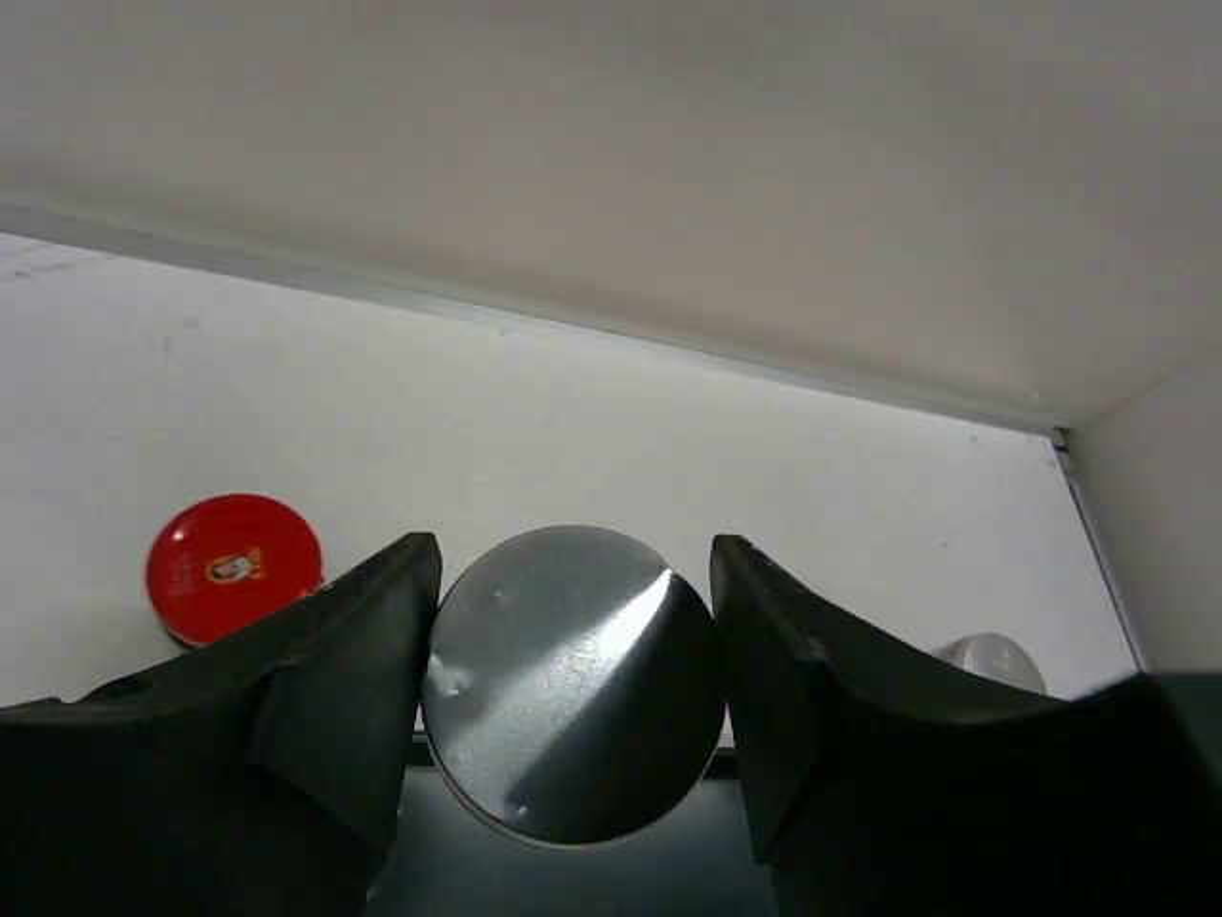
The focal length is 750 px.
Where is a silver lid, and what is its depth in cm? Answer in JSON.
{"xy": [575, 702], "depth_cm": 12.6}
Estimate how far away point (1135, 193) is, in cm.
50.7
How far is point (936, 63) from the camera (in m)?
0.419
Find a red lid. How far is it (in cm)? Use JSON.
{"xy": [235, 558], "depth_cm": 30.4}
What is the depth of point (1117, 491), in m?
0.757
